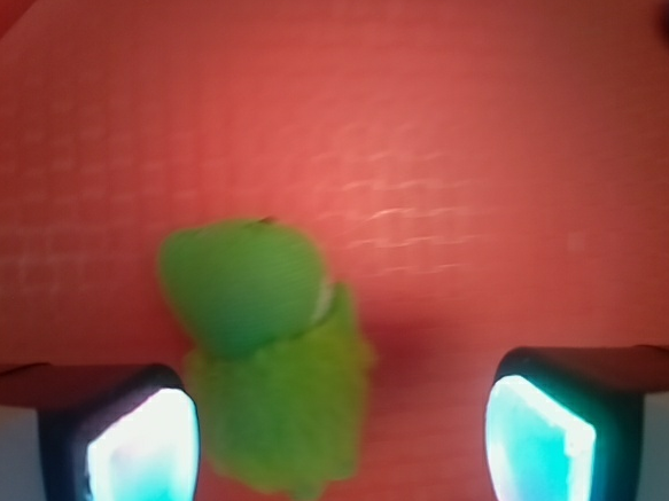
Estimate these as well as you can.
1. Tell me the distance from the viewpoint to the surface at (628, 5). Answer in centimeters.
12.7 centimetres.
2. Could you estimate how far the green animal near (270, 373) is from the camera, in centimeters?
7.8 centimetres.
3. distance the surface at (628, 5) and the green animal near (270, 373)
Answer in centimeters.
17.7 centimetres.
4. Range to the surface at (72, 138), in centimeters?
9.7 centimetres.
